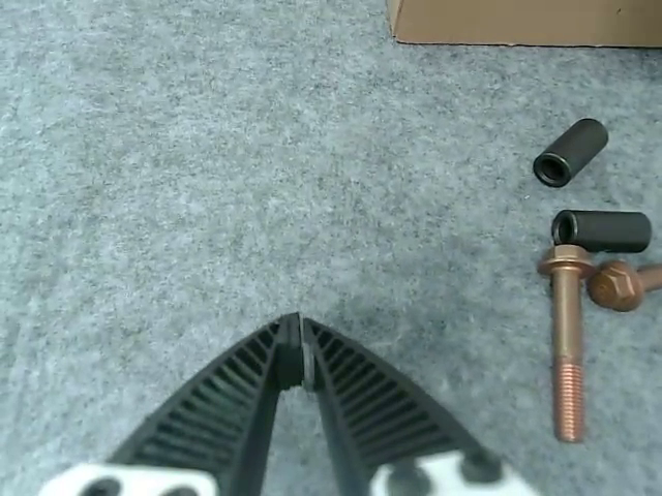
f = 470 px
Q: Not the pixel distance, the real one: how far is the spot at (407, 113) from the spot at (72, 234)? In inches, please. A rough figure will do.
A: 6 inches
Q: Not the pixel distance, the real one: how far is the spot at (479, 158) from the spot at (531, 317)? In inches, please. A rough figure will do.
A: 3 inches
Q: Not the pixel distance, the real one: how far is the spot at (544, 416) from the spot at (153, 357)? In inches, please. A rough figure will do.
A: 6 inches
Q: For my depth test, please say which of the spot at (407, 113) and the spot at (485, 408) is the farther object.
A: the spot at (407, 113)
